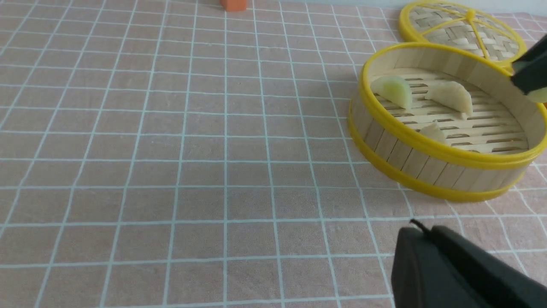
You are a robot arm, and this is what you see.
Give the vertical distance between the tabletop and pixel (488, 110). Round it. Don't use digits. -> one inch
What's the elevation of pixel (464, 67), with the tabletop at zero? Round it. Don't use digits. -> two inches
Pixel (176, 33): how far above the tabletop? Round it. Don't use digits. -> zero inches
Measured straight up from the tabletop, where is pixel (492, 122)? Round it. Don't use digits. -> one inch
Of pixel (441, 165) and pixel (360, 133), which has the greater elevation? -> pixel (441, 165)
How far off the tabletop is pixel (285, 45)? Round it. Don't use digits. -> zero inches
